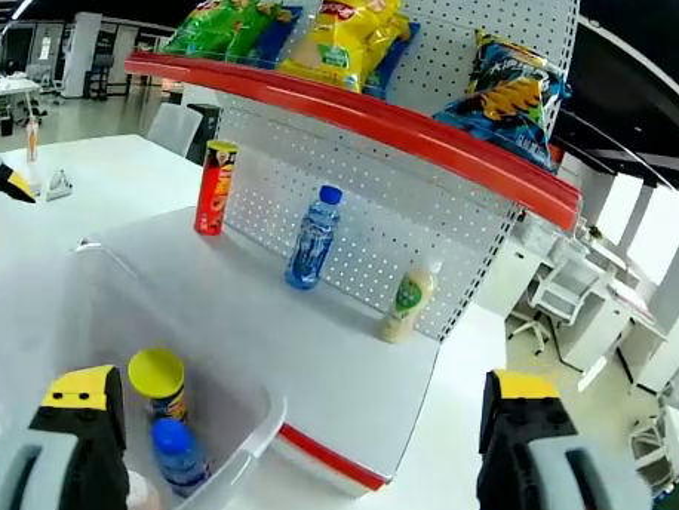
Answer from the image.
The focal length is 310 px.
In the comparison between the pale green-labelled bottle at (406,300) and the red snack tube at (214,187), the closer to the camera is the pale green-labelled bottle.
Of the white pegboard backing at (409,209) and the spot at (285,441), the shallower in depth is the spot at (285,441).
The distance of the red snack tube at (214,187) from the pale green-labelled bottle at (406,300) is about 0.45 metres.
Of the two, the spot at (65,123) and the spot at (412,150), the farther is the spot at (65,123).
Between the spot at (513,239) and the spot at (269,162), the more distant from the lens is the spot at (513,239).
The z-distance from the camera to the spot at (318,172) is 0.63 metres.
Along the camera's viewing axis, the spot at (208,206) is 0.63 metres out.
